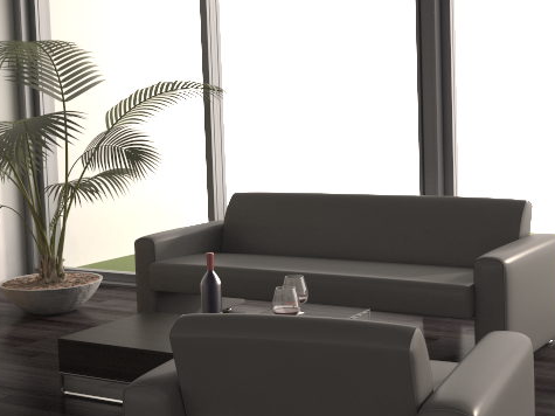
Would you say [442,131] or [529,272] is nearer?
[529,272]

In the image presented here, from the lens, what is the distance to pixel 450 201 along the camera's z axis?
5.32 m

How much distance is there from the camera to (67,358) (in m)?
4.52

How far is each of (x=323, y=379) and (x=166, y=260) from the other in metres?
3.08

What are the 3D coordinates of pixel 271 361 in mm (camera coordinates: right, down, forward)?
(-14, 379, 2574)

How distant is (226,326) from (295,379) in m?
0.22

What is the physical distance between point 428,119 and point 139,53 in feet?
11.6

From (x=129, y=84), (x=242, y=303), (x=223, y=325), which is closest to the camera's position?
(x=223, y=325)

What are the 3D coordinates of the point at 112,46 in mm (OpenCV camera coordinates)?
(-1320, -1299, 8304)

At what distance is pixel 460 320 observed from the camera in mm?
5698

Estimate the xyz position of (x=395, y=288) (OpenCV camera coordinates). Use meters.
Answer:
(0.54, 0.36, 4.69)

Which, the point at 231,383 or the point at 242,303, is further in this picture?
the point at 242,303

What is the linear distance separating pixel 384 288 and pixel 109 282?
118 inches

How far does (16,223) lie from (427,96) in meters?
3.32

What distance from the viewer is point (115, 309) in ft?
20.9

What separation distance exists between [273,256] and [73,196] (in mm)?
1507

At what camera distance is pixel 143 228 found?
8.69 meters

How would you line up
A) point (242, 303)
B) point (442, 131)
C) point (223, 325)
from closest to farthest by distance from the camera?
point (223, 325), point (442, 131), point (242, 303)

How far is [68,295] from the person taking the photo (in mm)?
6139

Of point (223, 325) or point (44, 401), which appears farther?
point (44, 401)

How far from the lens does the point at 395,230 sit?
17.8 feet

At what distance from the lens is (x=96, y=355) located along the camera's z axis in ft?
14.5

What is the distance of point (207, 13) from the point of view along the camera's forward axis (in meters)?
6.58
